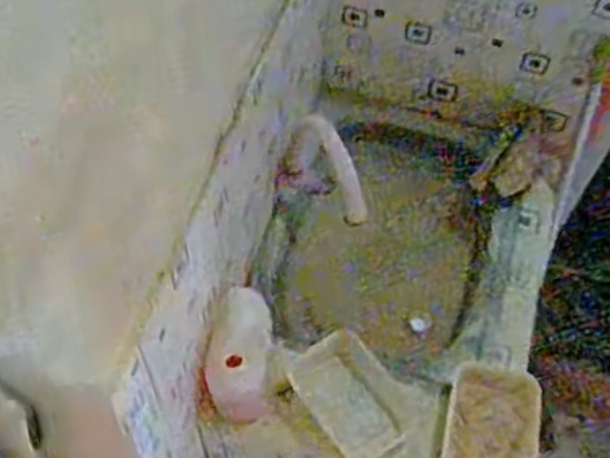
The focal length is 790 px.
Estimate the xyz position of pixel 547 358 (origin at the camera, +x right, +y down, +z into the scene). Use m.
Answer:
(0.337, 0.181, 1.103)

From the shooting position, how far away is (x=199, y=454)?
3.495 ft

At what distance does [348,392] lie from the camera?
110.8 cm

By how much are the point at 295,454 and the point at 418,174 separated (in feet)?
1.554

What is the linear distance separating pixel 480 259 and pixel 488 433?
10.47 inches

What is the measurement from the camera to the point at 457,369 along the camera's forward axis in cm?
110.9

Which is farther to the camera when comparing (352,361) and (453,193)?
(453,193)

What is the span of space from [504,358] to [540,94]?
398 mm

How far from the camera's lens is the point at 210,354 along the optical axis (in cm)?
100.4

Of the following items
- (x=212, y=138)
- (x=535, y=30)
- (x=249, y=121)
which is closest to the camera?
(x=212, y=138)

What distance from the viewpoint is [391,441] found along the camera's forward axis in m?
1.097

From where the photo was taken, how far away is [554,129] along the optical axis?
121.5cm

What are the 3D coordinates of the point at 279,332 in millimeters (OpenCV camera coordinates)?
(-36, 146, 1118)

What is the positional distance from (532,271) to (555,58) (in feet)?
1.031

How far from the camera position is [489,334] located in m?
1.153

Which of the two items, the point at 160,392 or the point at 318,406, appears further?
the point at 318,406

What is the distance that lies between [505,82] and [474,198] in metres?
0.182

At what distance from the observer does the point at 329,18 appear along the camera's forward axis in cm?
123.3

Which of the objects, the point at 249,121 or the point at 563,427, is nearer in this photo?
the point at 249,121

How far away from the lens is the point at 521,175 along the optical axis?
4.037 ft

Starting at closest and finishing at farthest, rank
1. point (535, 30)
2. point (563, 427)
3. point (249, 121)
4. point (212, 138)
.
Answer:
point (212, 138) < point (249, 121) < point (563, 427) < point (535, 30)

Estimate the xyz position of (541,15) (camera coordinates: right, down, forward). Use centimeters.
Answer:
(33.8, -30.4, 113.0)

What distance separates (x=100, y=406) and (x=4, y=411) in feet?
0.933
